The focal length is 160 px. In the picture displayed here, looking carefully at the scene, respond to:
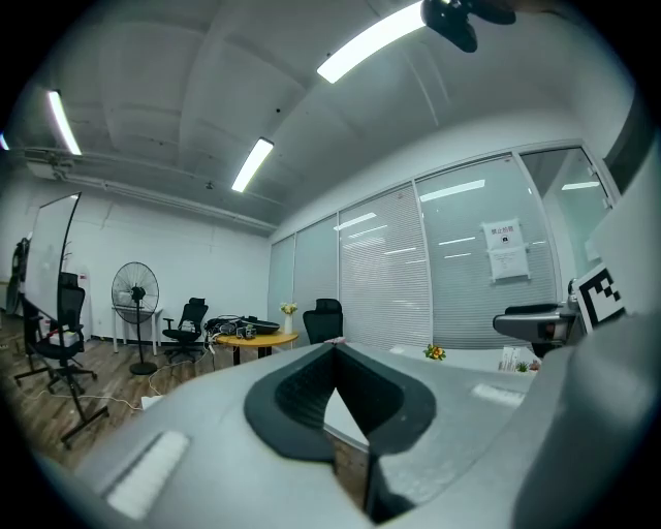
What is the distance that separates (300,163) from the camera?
2.516m

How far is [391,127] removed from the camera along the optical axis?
1.611 m

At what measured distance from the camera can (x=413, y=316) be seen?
4.205 ft

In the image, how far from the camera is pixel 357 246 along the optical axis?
1.817 metres

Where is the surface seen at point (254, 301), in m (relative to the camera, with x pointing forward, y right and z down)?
(3.120, -1.699, 0.729)

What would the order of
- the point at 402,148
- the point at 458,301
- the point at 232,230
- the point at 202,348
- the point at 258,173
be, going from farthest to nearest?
the point at 232,230
the point at 258,173
the point at 202,348
the point at 402,148
the point at 458,301

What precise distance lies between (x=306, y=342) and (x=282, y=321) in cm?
75.4

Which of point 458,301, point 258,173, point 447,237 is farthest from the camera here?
point 258,173

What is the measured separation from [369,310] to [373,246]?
0.696 metres

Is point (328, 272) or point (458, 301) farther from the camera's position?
point (328, 272)

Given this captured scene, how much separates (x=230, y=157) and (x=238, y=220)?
1.241 meters

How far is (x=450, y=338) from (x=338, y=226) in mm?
1784

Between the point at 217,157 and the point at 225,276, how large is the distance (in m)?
2.350

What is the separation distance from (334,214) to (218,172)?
271.2cm

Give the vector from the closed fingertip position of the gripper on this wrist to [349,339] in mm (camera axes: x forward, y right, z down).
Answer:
(1606, 180, 786)

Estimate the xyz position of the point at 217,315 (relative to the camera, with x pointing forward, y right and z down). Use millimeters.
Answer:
(2585, -2279, 949)

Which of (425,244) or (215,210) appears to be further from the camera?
(215,210)

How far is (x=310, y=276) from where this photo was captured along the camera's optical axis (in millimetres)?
2351

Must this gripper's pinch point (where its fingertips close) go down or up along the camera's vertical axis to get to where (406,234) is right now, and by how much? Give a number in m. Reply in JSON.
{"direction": "up", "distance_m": 0.382}

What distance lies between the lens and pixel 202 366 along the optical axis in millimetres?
1620

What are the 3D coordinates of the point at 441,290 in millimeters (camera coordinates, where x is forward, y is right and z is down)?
(1157, 911, 198)

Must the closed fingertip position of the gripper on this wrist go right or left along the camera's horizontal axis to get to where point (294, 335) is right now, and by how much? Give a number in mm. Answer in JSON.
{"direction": "left", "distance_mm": 419}

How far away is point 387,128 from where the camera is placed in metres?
1.653

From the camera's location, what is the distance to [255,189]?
311.9 centimetres

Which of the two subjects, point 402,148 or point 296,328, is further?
point 296,328

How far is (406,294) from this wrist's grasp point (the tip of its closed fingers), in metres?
1.434

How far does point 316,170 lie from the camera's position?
8.615 feet
